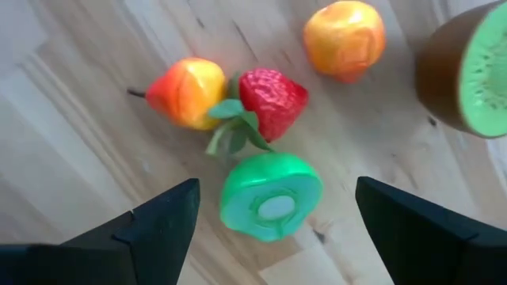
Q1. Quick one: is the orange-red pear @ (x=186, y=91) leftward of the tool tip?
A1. Yes

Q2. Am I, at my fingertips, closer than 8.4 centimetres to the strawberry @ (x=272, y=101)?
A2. Yes

